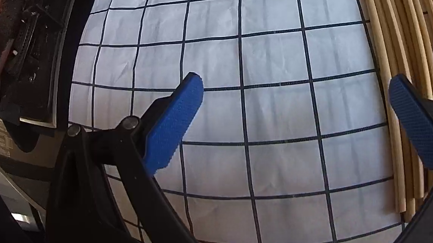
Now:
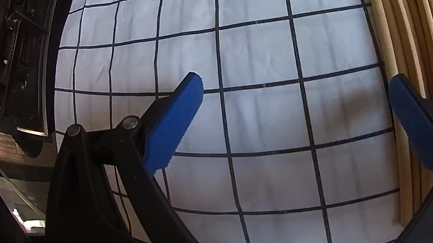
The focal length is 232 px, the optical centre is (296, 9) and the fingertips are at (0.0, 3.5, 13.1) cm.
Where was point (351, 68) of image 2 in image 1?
[352, 72]
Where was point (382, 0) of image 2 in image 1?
[379, 17]
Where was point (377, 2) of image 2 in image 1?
[375, 18]
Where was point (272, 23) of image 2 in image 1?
[287, 34]
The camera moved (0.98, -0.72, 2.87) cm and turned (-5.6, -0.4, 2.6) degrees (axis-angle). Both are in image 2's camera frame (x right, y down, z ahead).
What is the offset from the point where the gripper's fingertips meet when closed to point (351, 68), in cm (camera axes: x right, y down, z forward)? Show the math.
In image 1: (352, 72)
Lens distortion: small
Without the rotation = (352, 72) rotated by (5.6, 0.4, -2.6) degrees = (355, 46)
Parallax in y = 46 − 68 = -22 px
Pixels from centre = 46 − 9 = 37 px
Depth = (focal length × move down − pixels from centre × move ahead) ÷ parallax = (232 × (-0.72) − 37 × 2.87) ÷ (-22) = (-167.04 − 106.19) ÷ (-22) = -273.23 ÷ (-22) = 12.4 cm
Right of the camera ≈ 3.1 cm
Down from the camera ≈ 3.2 cm
From the fingertips = (right, down, depth) − fingertips = (3.1, 3.2, 12.4) − (0.0, 3.5, 13.1) = (3.1, -0.3, -0.7) cm
Between the fingers? maybe
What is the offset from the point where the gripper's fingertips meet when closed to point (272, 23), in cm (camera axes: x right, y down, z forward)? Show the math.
In image 1: (287, 34)
Lens distortion: small
Without the rotation = (287, 34) rotated by (5.6, 0.4, -2.6) degrees = (289, 12)
Parallax in x = 289 − 272 = 17 px
Pixels from centre = 289 − 296 = -7 px
Depth = (focal length × move right − pixels from centre × move ahead) ÷ parallax = (232 × 0.98 − (-7) × 2.87) ÷ 17 = (227.36 − (-20.09)) ÷ 17 = 247.45 ÷ 17 = 14.6 cm
Right of the camera = (x − centre x) × depth ÷ focal length = (272 − 296) × 14.6 ÷ 232 = -1.5 cm
Down from the camera = (y − centre y) × depth ÷ focal length = (23 − 9) × 14.6 ÷ 232 = 0.9 cm
From the fingertips = (right, down, depth) − fingertips = (-1.5, 0.9, 14.6) − (0.0, 3.5, 13.1) = (-1.5, -2.6, 1.5) cm
Between the fingers? no
